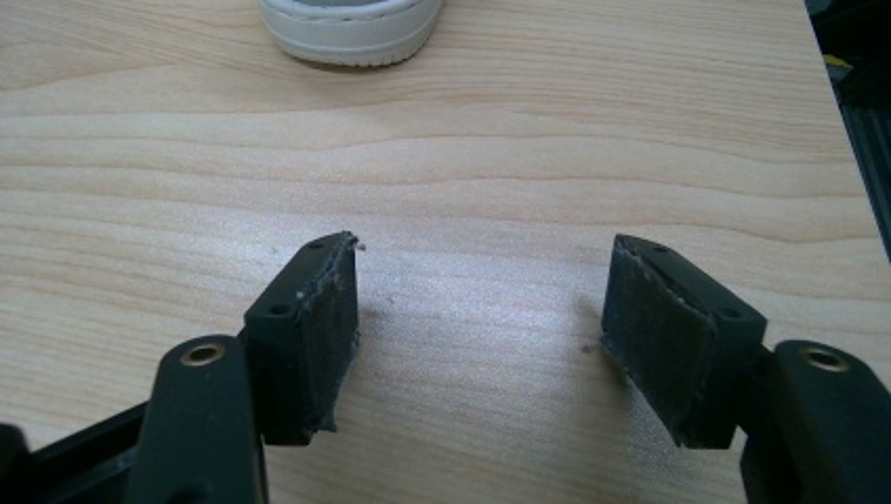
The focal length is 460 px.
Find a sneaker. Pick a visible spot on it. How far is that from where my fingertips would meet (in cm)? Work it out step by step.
Where the fingertips would meet: at (481, 278), depth ≈ 11.2 cm
Sneaker: at (339, 32), depth ≈ 13.6 cm
Forward = object depth − fingertip depth = 13.6 − 11.2 = 2.4 cm
Right of the fingertips ≈ -4.0 cm
Down from the fingertips ≈ -7.2 cm
Total distance = √(forward² + right² + down²) = √(2.4² + (-4.0)² + (-7.2)²) = 8.6 cm
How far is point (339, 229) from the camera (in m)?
0.121
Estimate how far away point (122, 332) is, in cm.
10.6
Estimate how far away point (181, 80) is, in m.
0.147
